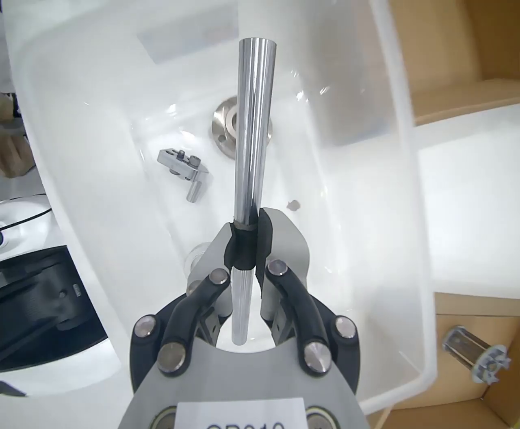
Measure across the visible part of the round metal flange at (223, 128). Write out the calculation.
Real size ≈ 4.9 cm
Endpoints: (223, 153), (224, 100)
Size in pixels = √((224 − 223)² + (153 − 100)²) = 53 px
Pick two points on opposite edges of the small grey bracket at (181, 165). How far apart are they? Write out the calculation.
Real size ≈ 4.5 cm
Endpoints: (169, 148), (200, 189)
Size in pixels = √((200 − 169)² + (189 − 148)²) = 51 px
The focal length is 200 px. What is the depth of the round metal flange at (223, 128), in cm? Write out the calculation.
Distance = focal length × real size / size in pixels = 200 × 4.9 / 53 = 18.5 cm
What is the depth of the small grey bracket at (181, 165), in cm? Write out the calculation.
Distance = focal length × real size / size in pixels = 200 × 4.5 / 51 = 17.6 cm
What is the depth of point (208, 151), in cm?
19.0
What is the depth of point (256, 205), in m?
0.112
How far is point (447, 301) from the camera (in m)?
0.229
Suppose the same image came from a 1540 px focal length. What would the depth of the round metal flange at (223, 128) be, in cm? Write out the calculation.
Distance = focal length × real size / size in pixels = 1540 × 4.9 / 53 = 142.4 cm
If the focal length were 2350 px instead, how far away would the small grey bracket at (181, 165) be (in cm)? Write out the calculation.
Distance = focal length × real size / size in pixels = 2350 × 4.5 / 51 = 207.4 cm
